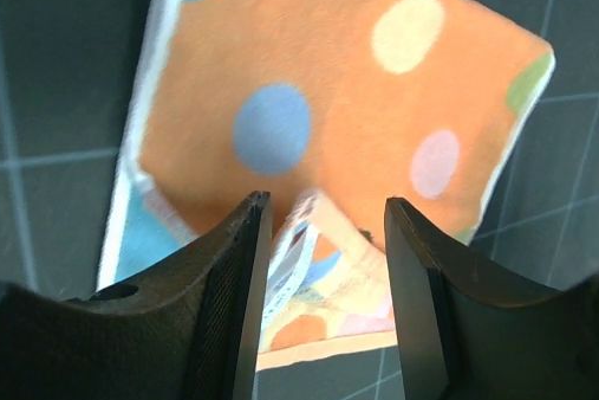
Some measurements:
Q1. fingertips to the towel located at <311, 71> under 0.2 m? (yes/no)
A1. yes

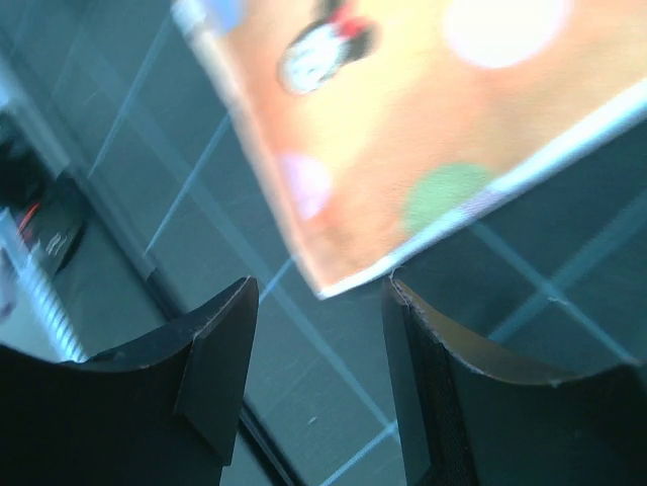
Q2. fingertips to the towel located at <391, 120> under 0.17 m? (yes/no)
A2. yes

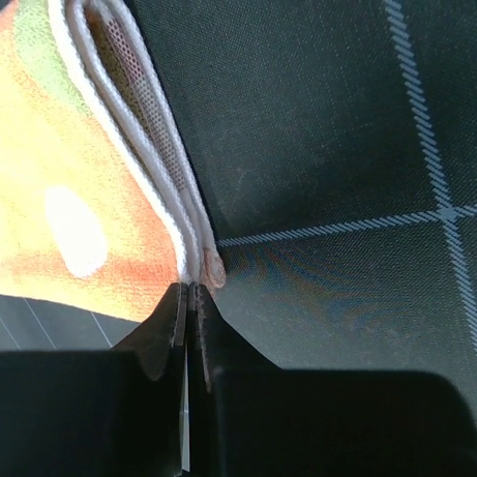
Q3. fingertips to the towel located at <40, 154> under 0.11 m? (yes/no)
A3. yes

